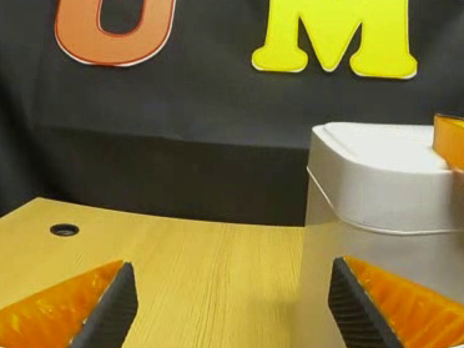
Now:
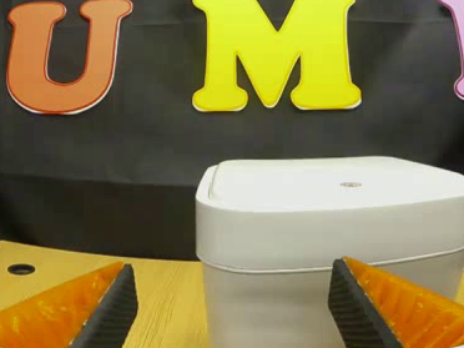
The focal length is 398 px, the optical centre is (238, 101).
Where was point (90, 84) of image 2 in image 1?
[145, 36]
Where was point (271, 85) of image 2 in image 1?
[331, 49]
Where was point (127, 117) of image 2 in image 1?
[183, 73]
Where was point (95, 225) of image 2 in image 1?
[142, 182]
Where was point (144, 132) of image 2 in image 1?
[200, 89]
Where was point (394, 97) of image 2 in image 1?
[448, 72]
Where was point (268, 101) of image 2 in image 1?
[328, 65]
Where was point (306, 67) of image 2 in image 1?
[366, 35]
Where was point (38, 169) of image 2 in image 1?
[85, 123]
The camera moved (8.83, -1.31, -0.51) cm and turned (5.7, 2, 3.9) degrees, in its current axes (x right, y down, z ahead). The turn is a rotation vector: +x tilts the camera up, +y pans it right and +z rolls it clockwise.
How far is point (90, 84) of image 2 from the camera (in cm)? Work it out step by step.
Same point in image 1: (145, 36)
Lens distortion: too large to triangulate
Depth: about 79.7 cm
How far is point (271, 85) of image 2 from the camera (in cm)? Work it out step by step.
Same point in image 1: (331, 49)
Lens distortion: too large to triangulate
Depth: about 80.0 cm
